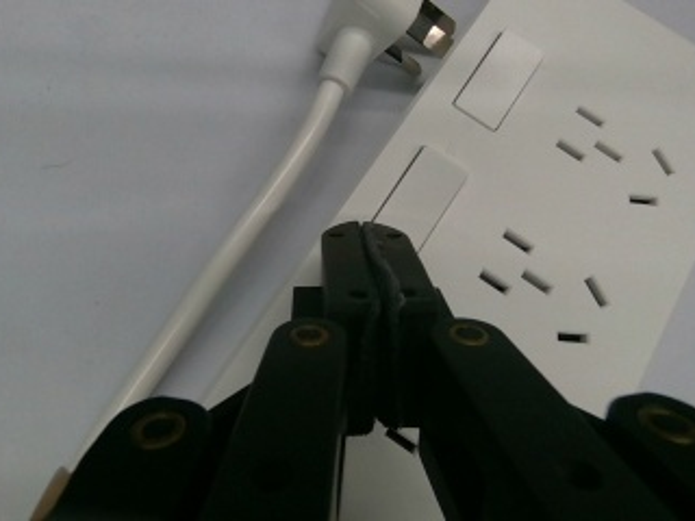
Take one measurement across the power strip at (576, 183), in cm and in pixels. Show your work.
Real size ~ 8.3 cm
Endpoints: (428, 82), (692, 262)
Size in the image = sqrt((692 - 428)**2 + (262 - 82)**2) = 320 px
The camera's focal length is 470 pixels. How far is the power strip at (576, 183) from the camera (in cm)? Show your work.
Distance = focal length * real size / size in the image = 470 * 8.3 / 320 = 12.2 cm
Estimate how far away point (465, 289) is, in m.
0.114
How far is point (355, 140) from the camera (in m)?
0.147
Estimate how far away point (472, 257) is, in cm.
11.6
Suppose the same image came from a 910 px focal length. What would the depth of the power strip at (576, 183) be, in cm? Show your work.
Distance = focal length * real size / size in the image = 910 * 8.3 / 320 = 23.6 cm
